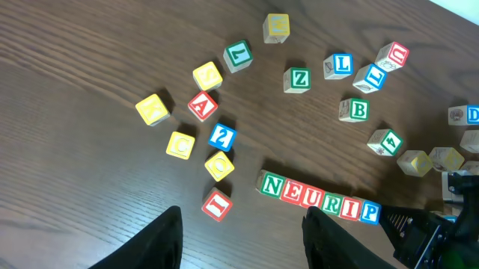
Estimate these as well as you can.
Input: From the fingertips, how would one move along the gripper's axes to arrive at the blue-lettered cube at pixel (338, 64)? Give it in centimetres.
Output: right by 14.1 centimeters / up by 0.9 centimeters / forward by 28.9 centimeters
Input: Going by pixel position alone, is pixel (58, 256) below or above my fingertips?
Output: below
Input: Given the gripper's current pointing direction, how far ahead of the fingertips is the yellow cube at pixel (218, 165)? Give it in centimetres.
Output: 19.7 centimeters
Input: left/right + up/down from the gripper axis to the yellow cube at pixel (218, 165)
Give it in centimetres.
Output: left by 2.9 centimeters / down by 10.4 centimeters
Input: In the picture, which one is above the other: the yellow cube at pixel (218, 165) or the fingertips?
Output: the yellow cube at pixel (218, 165)
